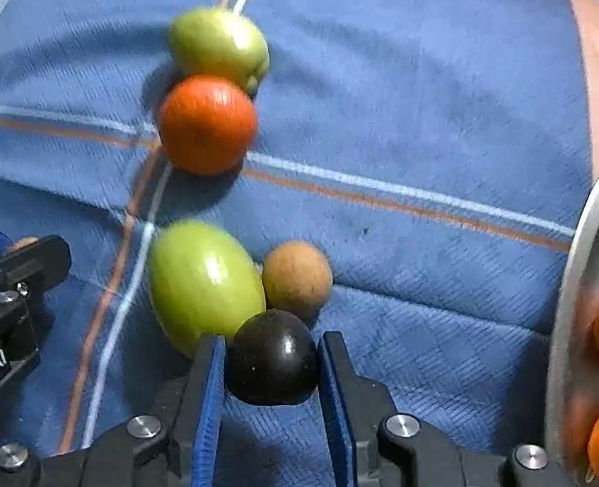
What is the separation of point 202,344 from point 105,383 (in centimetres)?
7.9

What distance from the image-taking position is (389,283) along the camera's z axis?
0.164 m

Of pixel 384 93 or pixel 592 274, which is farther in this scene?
pixel 384 93

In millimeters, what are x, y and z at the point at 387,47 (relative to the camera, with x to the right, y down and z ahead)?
(43, -93, 191)

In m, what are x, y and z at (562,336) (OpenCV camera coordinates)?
(0.088, 0.031, 0.124)

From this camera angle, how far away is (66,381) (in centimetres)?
16.0

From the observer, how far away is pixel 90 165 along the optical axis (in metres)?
0.186

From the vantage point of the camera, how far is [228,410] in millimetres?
155

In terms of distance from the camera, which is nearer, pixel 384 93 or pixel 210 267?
pixel 210 267

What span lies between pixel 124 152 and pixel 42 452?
0.143m

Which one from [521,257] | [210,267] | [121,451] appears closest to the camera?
[121,451]

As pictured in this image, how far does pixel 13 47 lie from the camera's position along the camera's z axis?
0.215 meters

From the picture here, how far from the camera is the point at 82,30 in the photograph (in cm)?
20.9

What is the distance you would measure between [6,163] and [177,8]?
12.7cm

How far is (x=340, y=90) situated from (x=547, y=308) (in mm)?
130

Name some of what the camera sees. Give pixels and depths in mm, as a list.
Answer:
- dark purple-black fruit (271,367): 110 mm
- green fruit (202,284): 134 mm

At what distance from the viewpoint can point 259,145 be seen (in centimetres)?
18.3

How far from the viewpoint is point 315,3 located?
20.3 centimetres
